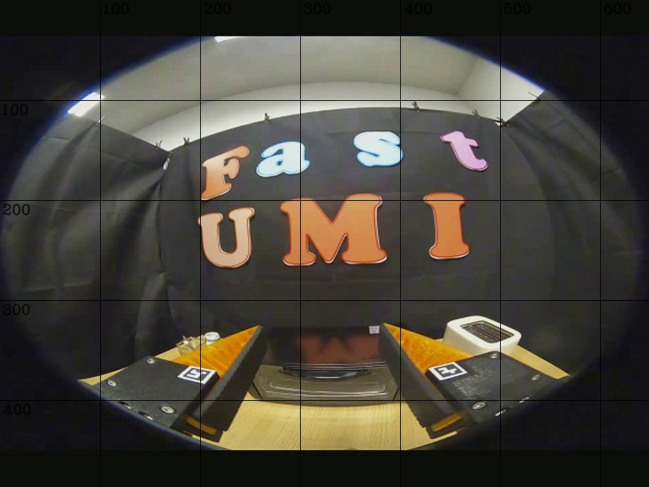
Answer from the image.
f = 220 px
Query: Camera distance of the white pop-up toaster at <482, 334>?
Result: 403 millimeters
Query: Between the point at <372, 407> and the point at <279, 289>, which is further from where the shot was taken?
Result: the point at <279, 289>
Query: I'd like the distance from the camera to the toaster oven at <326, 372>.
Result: 325 millimeters
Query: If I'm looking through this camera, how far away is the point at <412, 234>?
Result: 761 millimeters
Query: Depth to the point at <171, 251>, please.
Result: 894 millimeters
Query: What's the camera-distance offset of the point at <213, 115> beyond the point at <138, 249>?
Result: 627 millimeters
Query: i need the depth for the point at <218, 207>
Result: 871 millimeters
